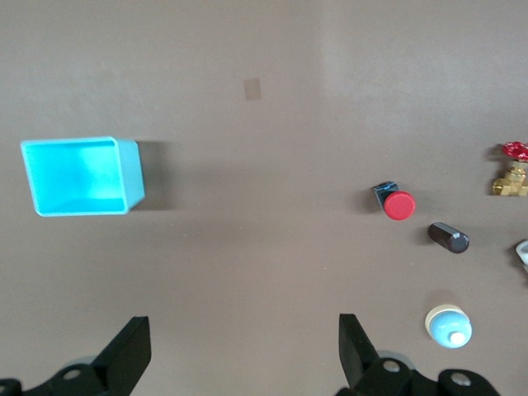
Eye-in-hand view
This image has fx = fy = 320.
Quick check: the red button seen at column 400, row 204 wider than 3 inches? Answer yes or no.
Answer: No
